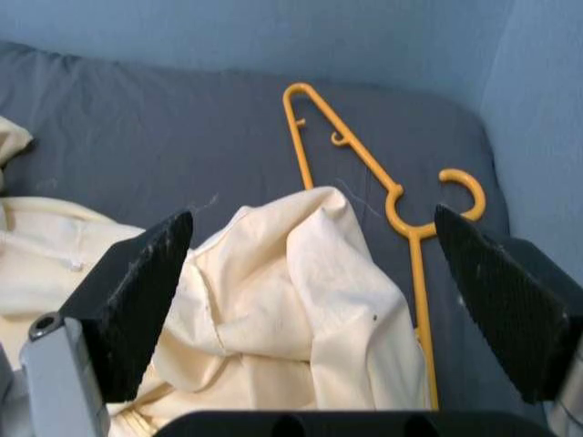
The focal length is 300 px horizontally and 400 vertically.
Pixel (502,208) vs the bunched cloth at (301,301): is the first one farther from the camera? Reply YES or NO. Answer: YES
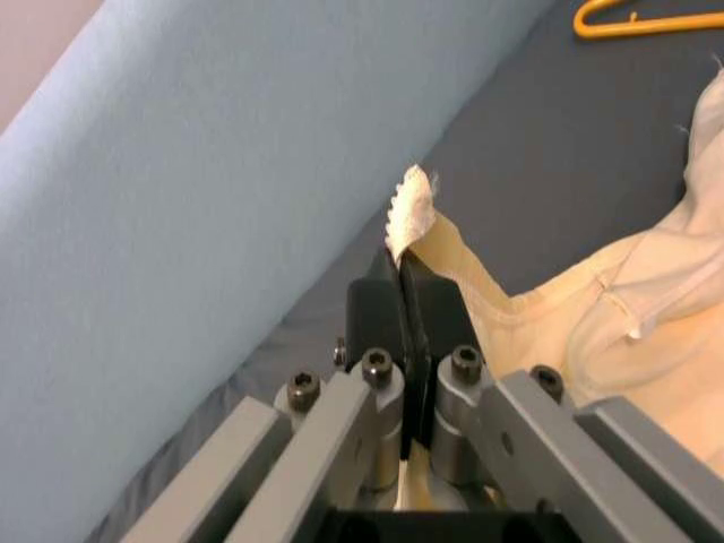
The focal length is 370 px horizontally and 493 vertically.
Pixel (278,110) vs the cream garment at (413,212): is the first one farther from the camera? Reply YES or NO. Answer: YES
